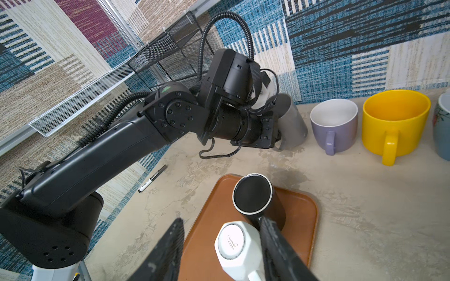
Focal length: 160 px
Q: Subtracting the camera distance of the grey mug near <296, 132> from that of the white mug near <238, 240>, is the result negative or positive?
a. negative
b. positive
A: a
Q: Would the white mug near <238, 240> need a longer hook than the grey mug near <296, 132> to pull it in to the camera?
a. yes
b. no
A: b
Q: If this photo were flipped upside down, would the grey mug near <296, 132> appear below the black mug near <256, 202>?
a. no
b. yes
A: b
